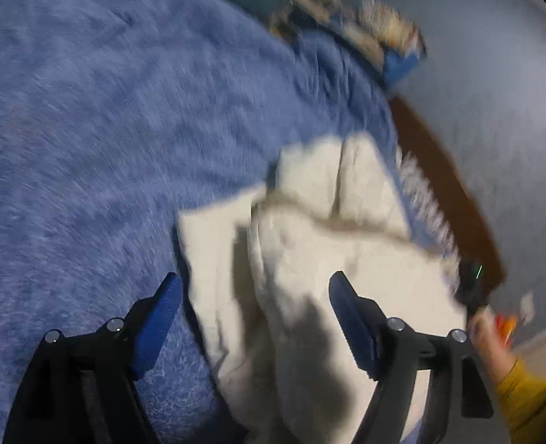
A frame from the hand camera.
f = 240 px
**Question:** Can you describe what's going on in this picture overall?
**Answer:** A two-fingered gripper with dark, blue-tinted tips is positioned over a folded cream cloth lying on a blue fabric surface. Beyond the fabric there is a brown edge and a grey area, with some colourful items blurred at the top. At the right side, part of a person's hand and a yellow sleeve can be seen.

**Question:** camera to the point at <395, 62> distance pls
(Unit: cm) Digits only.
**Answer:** 111.3

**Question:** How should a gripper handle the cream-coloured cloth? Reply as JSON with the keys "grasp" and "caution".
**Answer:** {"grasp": "pinch a raised fold of the cream cloth between the two fingers and lift slowly", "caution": "avoid catching the blue fabric underneath"}

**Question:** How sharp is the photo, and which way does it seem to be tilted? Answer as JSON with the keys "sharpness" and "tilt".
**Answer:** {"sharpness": "soft overall, with the background blurrier than the gripper", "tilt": "the scene slants down towards the right"}

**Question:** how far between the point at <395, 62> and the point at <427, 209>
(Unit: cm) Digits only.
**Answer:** 92.2

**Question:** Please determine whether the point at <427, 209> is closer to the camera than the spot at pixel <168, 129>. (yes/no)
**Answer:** No

